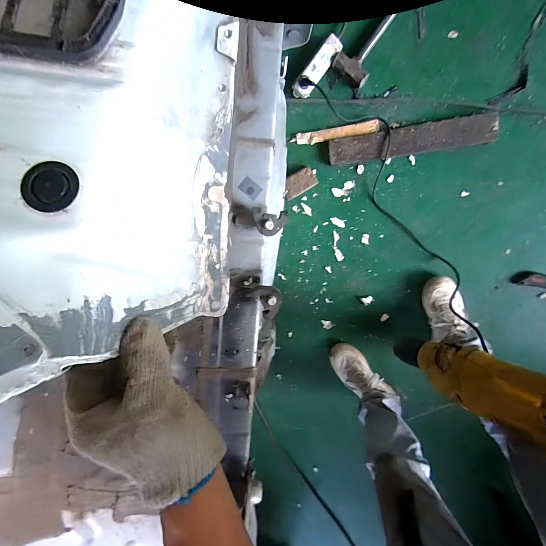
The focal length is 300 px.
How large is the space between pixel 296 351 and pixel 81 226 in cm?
93.3

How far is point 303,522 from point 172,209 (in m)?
1.35

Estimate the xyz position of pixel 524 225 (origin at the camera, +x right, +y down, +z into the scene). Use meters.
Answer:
(0.773, -0.145, 0.926)

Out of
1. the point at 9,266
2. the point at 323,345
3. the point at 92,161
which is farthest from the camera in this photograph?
the point at 323,345

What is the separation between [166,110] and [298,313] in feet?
2.77

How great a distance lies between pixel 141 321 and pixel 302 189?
81.7 cm

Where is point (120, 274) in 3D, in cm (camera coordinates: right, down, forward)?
(-10.7, 0.1, 21.0)

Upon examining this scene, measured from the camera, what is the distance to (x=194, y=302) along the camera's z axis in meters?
0.30

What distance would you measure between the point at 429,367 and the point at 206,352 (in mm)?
350

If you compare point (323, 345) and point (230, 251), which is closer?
point (230, 251)

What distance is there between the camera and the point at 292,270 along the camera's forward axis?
1.02m

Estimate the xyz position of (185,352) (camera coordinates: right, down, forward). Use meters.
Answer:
(-0.153, 0.139, 0.528)

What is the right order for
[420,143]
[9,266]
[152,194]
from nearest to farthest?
[9,266] < [152,194] < [420,143]

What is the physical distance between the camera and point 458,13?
2.903 ft

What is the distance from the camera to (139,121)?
227 mm

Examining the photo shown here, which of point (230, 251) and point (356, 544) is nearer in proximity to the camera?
point (230, 251)

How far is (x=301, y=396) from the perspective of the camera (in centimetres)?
109.4

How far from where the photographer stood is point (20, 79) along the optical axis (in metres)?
0.20

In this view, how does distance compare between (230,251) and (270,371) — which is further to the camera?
(270,371)

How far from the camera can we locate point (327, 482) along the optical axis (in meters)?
1.12

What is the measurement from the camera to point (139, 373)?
20.0cm

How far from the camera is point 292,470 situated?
3.722ft

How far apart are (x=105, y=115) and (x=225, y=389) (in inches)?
18.89
